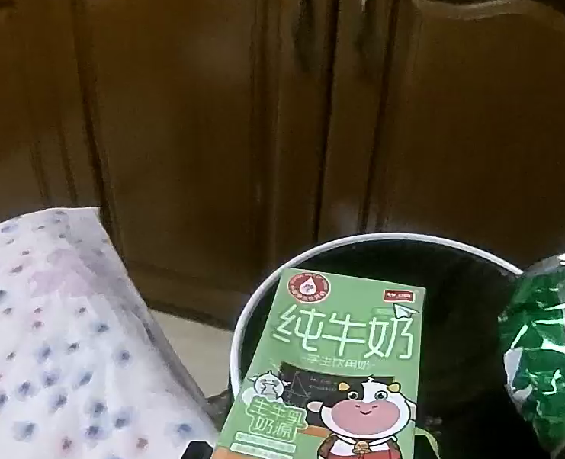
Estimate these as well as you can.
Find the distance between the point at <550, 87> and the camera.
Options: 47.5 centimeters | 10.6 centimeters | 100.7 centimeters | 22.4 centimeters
47.5 centimeters
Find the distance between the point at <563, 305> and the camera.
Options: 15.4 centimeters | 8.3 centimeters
15.4 centimeters
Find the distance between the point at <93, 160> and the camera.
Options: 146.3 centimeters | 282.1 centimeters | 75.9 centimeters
75.9 centimeters
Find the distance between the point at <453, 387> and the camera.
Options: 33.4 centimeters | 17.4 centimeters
33.4 centimeters
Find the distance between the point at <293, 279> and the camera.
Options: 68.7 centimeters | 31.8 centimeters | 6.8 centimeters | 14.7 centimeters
14.7 centimeters
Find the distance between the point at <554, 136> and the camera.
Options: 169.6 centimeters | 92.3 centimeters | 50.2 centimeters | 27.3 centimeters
50.2 centimeters
